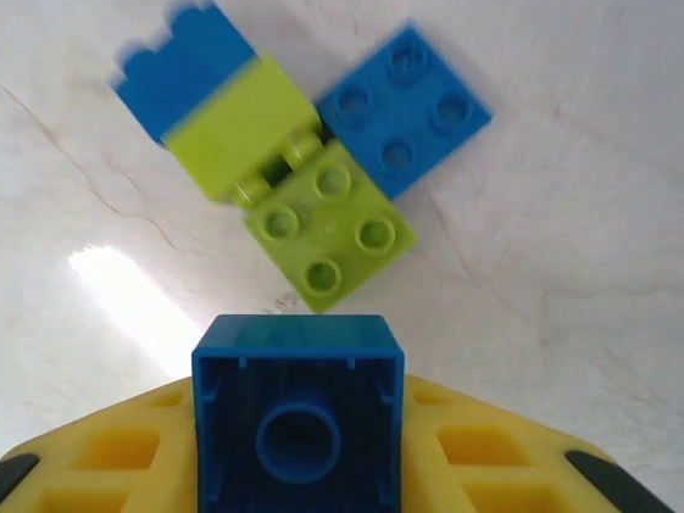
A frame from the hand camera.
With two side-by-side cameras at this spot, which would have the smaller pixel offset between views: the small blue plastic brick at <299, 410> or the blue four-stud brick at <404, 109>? the blue four-stud brick
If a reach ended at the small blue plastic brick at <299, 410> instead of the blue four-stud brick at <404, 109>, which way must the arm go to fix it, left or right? right
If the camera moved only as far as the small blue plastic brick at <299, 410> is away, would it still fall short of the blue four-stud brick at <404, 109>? yes
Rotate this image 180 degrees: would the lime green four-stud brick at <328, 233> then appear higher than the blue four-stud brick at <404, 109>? yes
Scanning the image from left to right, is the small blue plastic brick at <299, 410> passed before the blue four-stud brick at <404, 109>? yes
